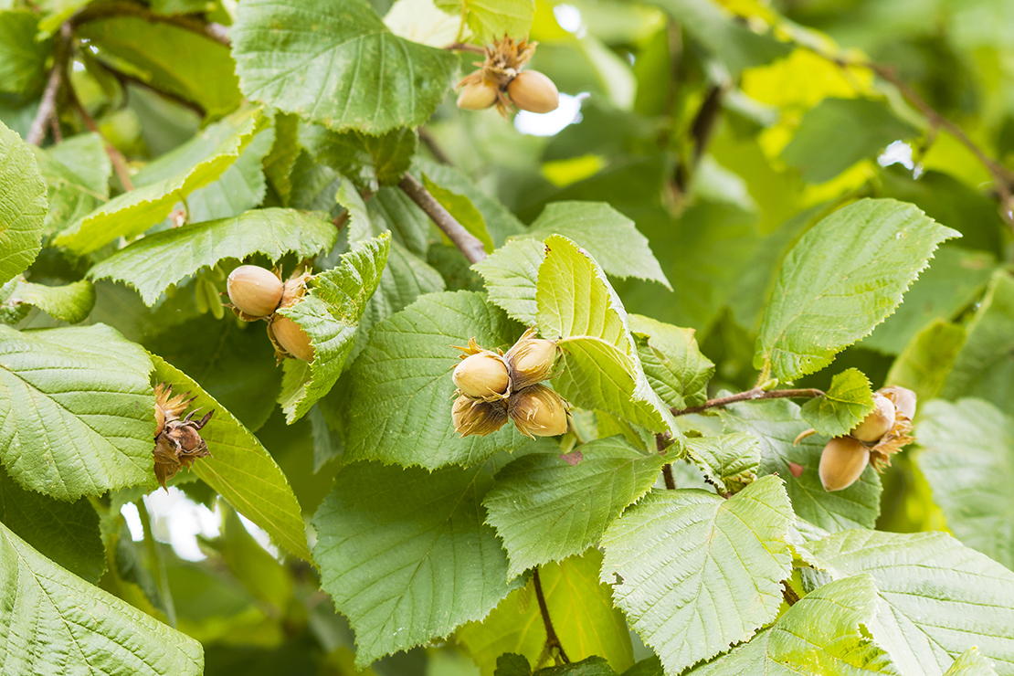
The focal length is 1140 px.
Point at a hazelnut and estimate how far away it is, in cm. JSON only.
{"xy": [531, 360], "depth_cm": 37.7}
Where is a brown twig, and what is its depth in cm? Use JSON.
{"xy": [749, 397], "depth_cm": 43.5}
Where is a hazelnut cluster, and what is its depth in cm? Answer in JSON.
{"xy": [508, 389], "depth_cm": 37.9}
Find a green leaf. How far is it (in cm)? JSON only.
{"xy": [214, 247], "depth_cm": 41.7}
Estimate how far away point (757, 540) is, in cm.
36.6
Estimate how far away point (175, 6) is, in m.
0.569
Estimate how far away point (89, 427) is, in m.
0.376
